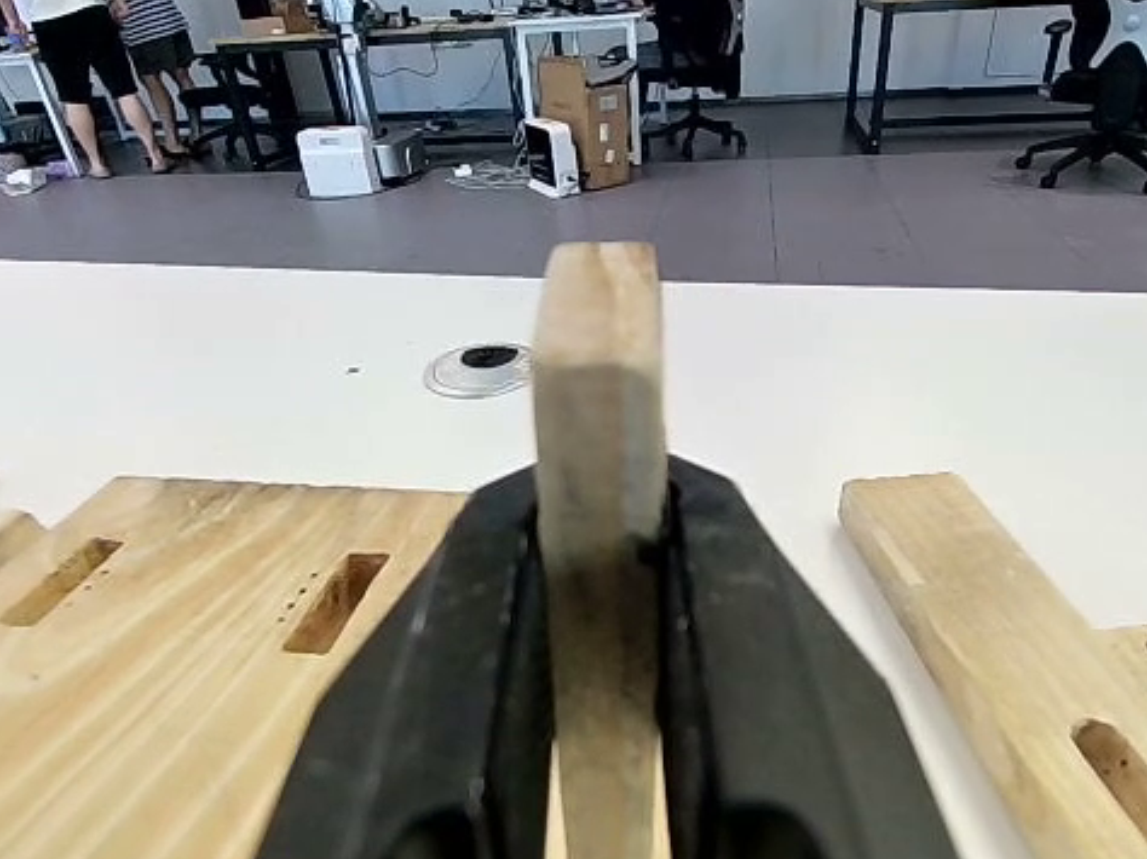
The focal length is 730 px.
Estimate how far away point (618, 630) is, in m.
0.076
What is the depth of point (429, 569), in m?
0.073
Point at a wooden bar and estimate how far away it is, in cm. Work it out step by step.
Location: (598, 364)
Edge pixels: (545, 582), (654, 579)
Span in the image = √((654 − 545)² + (582 − 579)²) = 109 px
Real span ≈ 1.1 cm
Distance from the camera = focal length × real span ÷ span in the image = 730 × 1.1 ÷ 109 = 7.4 cm
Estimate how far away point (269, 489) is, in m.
0.211
